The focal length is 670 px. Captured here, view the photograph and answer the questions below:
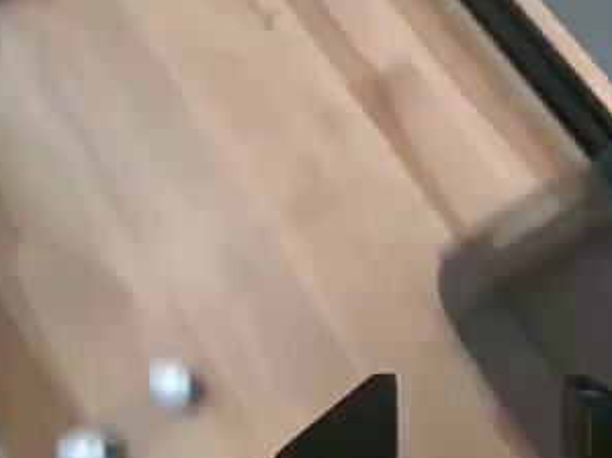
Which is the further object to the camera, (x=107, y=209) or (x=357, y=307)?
(x=107, y=209)

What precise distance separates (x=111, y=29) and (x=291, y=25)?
0.116m

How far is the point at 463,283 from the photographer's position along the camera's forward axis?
1.188 feet

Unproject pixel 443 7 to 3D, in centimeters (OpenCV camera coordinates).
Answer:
(9.0, -14.3, 43.2)

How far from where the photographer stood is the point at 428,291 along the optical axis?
364mm

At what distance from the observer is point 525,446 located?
0.322 meters

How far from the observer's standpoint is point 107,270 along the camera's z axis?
400 mm

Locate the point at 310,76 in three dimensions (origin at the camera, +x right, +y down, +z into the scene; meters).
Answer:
(0.005, -0.094, 0.428)

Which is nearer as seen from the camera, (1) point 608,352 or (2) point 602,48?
(1) point 608,352

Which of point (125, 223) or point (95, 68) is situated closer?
point (125, 223)

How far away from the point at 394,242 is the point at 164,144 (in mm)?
153

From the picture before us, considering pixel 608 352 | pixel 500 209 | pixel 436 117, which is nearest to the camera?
pixel 608 352

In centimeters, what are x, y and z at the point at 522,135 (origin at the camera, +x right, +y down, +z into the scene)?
(13.2, -5.7, 39.0)

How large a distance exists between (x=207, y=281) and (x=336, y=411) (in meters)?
0.305

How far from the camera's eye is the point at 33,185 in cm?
42.9

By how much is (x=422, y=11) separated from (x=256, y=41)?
0.354ft

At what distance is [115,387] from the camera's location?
1.223ft

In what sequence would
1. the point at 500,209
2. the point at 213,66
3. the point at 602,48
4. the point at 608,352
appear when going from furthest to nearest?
the point at 602,48, the point at 213,66, the point at 500,209, the point at 608,352

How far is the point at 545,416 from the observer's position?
32.7 cm

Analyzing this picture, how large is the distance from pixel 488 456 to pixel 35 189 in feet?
1.001

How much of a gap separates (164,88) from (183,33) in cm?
4.1

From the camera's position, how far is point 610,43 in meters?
1.374

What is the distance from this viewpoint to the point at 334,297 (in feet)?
1.219
